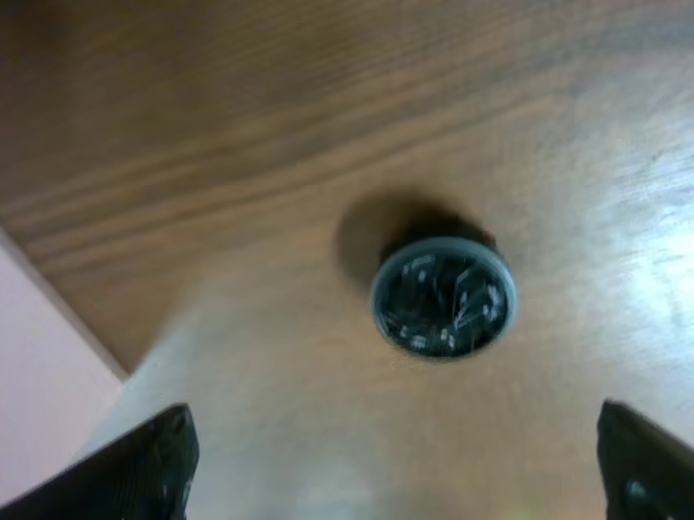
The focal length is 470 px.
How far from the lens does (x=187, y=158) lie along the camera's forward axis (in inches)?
6.99

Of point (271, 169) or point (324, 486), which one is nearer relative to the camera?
point (271, 169)

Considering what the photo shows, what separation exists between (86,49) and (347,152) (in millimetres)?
93

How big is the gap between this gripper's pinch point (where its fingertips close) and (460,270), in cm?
7.7

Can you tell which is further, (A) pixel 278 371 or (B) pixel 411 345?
(A) pixel 278 371

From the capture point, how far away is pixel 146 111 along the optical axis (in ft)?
0.56

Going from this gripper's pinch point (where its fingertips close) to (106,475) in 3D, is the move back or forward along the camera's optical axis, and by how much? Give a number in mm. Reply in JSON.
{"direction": "back", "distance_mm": 22}

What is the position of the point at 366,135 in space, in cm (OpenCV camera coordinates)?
(0.7, -4.3, 16.3)

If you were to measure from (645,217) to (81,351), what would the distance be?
9.57 inches

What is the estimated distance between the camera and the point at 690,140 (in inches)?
5.78

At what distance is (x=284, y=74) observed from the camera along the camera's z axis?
15.7cm

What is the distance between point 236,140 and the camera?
0.561 ft

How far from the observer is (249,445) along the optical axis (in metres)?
0.26

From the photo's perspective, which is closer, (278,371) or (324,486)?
(278,371)

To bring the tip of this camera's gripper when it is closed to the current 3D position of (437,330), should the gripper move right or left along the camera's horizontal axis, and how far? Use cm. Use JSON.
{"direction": "right", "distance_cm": 2.6}

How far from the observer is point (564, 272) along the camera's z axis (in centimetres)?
17.8

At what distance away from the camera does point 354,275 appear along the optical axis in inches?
7.58

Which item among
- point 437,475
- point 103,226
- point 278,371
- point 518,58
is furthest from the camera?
point 437,475

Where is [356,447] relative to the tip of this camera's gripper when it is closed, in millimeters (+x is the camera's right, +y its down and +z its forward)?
(-2, 63, 151)

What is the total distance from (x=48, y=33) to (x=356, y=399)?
18.8 centimetres

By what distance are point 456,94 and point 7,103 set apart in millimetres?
159

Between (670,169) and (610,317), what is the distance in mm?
64

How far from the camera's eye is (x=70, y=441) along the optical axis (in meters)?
0.20

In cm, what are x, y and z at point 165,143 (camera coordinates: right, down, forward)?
(-6.6, -4.2, 17.6)

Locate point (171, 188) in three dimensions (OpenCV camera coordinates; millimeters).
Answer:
(-67, -27, 185)

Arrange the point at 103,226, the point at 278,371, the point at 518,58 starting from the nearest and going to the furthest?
the point at 518,58, the point at 103,226, the point at 278,371

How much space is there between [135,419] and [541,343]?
0.21 metres
